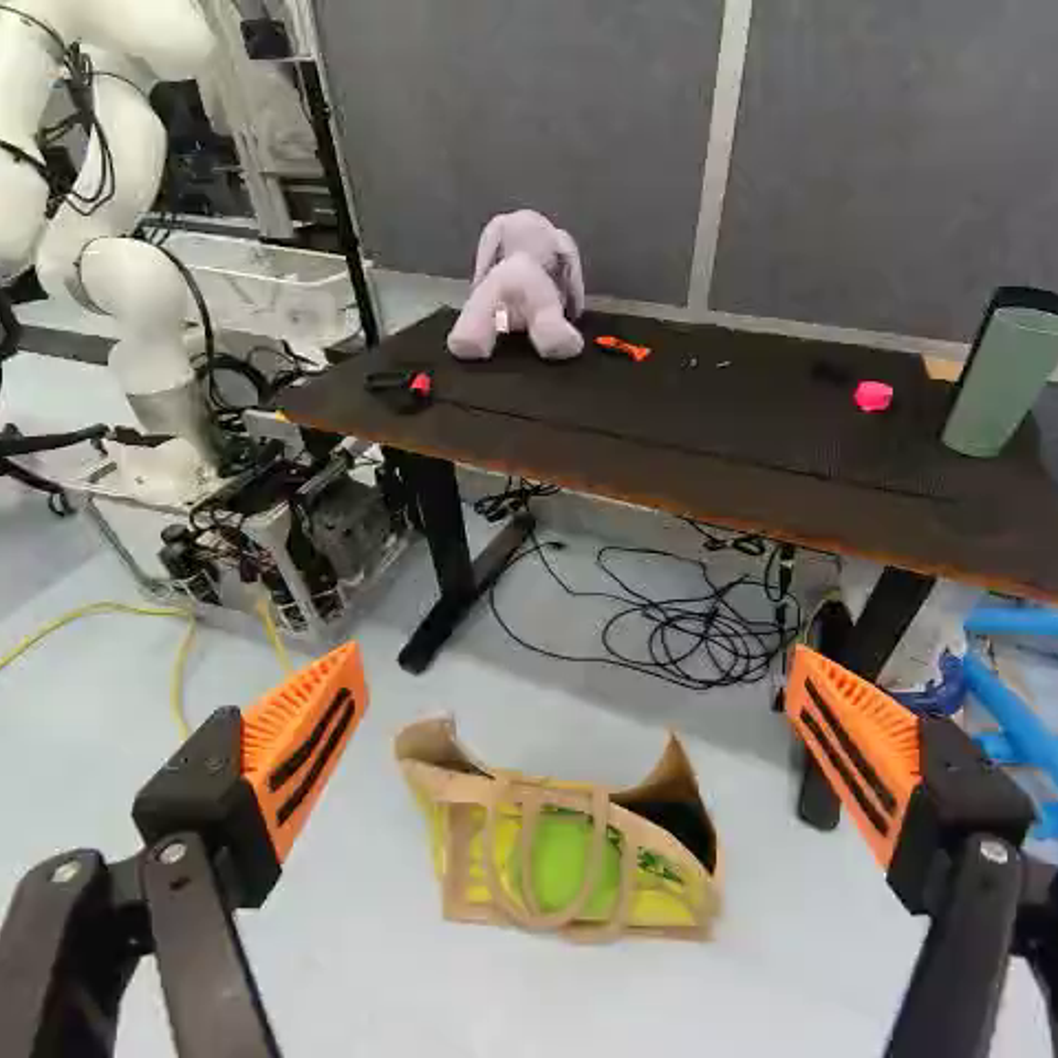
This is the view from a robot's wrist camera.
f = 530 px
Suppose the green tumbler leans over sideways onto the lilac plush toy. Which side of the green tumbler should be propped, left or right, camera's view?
Left.
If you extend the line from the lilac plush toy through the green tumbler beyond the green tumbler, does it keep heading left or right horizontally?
Right.
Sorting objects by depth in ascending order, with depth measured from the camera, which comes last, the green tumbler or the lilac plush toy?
The lilac plush toy.
